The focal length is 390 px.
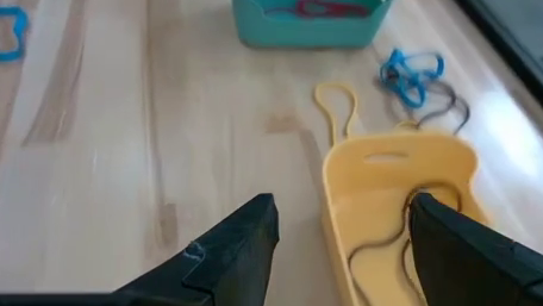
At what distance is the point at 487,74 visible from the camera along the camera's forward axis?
0.369 metres

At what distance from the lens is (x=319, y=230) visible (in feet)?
0.855

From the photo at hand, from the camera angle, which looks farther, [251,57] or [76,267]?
[251,57]

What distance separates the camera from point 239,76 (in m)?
0.346

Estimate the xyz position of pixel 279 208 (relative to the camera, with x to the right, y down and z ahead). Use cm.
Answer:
(0.6, 3.8, 26.9)

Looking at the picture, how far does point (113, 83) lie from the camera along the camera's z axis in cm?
33.2

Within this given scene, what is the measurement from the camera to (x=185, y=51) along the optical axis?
0.361 m

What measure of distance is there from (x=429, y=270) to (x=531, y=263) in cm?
2.8

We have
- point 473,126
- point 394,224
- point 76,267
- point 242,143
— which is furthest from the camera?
point 473,126

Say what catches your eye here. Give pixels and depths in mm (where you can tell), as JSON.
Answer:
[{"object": "yellow basket", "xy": [403, 193], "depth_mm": 271}, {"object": "dark band", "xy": [392, 238]}]

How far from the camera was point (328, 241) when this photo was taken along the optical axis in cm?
24.4

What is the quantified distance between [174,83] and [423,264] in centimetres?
28.4

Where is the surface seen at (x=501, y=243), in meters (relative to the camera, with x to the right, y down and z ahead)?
(0.045, 0.018, 0.072)

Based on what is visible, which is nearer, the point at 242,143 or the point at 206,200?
the point at 206,200

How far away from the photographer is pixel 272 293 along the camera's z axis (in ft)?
0.769

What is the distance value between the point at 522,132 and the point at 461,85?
71 millimetres

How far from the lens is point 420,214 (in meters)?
0.093

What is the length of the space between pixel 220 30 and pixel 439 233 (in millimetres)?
342
